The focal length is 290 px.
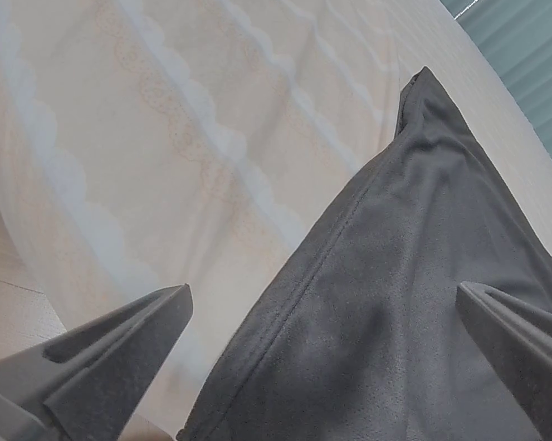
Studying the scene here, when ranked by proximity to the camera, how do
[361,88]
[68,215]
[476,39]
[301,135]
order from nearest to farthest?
[68,215], [301,135], [361,88], [476,39]

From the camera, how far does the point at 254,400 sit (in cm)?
11.6

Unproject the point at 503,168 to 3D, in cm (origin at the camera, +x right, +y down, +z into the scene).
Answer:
(38.0, -7.0, 38.8)

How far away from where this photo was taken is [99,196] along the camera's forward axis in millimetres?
119

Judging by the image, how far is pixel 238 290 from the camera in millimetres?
138

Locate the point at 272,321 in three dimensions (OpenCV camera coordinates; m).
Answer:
(-0.002, 0.047, 0.137)

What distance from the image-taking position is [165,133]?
138mm

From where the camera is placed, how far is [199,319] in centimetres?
12.8

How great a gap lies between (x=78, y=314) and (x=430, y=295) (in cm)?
20.4

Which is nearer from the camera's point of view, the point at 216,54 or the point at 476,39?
the point at 216,54

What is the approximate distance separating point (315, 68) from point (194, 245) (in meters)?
0.170

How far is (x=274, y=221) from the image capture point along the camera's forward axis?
15.6 centimetres

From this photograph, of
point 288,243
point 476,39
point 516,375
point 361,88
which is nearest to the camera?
point 516,375

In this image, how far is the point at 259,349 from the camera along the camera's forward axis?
0.416 feet

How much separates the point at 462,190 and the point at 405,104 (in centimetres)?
11.0

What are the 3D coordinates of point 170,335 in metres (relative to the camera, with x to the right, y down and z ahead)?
(-0.035, 0.039, 0.096)

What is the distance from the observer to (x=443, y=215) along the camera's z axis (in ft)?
0.744

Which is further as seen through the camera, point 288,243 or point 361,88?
point 361,88

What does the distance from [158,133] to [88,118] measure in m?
0.035

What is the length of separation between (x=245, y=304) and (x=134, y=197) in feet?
0.227

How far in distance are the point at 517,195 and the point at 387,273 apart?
396 mm

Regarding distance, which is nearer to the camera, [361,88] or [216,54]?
[216,54]

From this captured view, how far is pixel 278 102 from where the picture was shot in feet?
0.590
